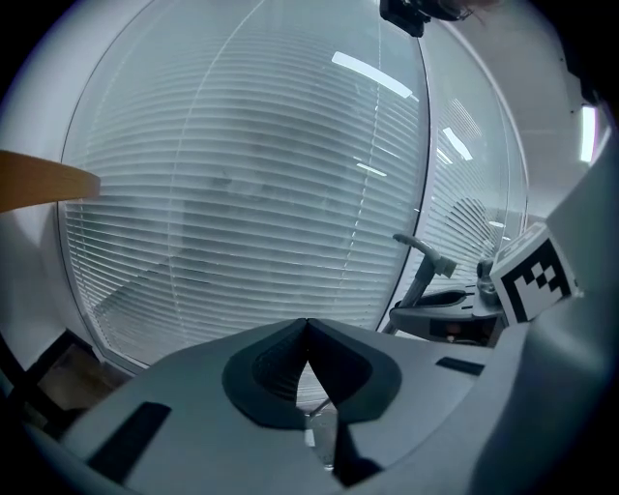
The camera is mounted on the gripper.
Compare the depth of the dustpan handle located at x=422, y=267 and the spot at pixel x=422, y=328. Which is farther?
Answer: The dustpan handle located at x=422, y=267.
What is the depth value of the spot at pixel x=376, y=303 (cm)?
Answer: About 34.1 centimetres.
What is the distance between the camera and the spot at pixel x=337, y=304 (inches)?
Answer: About 12.3 inches.
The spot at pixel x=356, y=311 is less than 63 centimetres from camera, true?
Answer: Yes.
